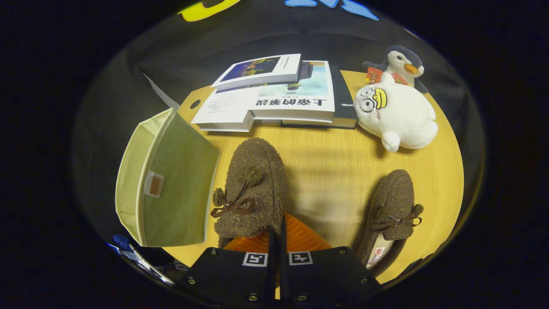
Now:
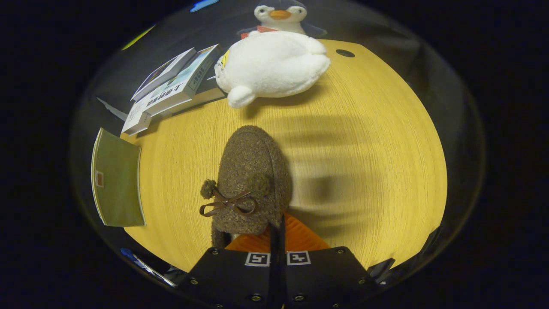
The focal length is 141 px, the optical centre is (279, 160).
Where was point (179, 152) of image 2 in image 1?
[300, 174]
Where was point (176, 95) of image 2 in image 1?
[319, 112]
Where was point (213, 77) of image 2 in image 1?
[351, 106]
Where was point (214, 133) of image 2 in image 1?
[348, 163]
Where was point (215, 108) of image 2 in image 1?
[345, 137]
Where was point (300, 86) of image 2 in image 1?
[423, 145]
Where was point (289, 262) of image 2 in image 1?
on the gripper
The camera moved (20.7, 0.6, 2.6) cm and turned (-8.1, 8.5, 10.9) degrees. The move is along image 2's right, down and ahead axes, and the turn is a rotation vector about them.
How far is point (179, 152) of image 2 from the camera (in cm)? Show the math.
Same point in image 1: (300, 174)
Lens distortion: too large to triangulate
Depth by eye ≈ 23.5 cm
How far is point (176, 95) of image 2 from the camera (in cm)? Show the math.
Same point in image 1: (319, 112)
Lens distortion: too large to triangulate
Depth by eye ≈ 18.2 cm
